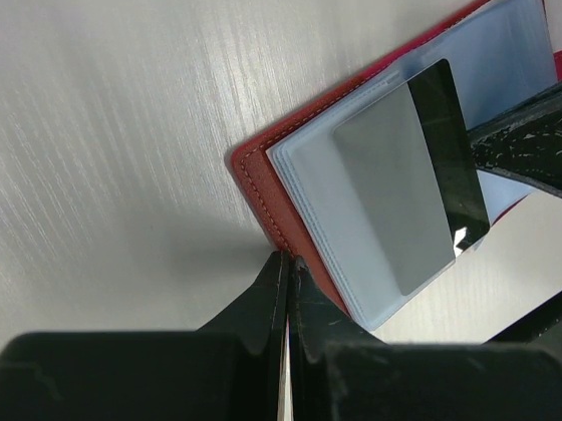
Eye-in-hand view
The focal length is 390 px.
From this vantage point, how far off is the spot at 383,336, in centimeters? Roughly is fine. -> It's about 19cm away.
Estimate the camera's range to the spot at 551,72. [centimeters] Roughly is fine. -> 18cm from the camera.
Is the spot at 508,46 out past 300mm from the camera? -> No
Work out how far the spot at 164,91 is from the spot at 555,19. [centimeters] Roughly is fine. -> About 19cm.
